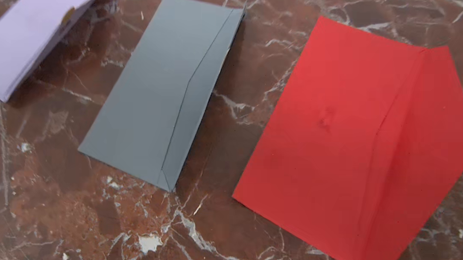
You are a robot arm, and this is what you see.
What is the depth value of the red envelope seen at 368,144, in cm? Roughly 26.6 cm.
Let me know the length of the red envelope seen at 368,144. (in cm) Approximately 22.1 cm.
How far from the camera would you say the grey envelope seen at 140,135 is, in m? Around 0.302 m.
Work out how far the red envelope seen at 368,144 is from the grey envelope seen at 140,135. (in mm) Around 221 mm.
